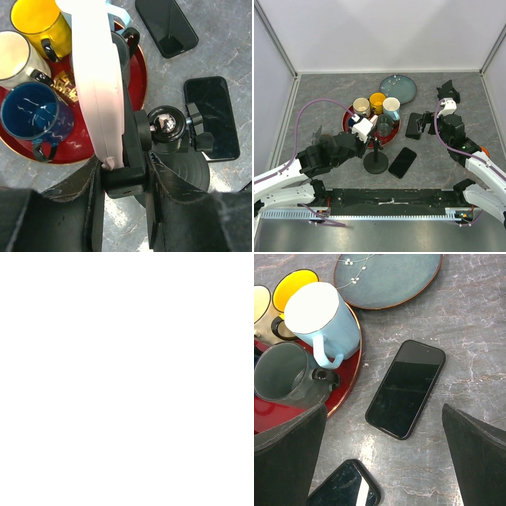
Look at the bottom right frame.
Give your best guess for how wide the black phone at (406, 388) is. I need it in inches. 3.0 in
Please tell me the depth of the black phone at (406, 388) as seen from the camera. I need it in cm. 31.2 cm
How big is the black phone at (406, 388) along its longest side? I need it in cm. 14.9 cm
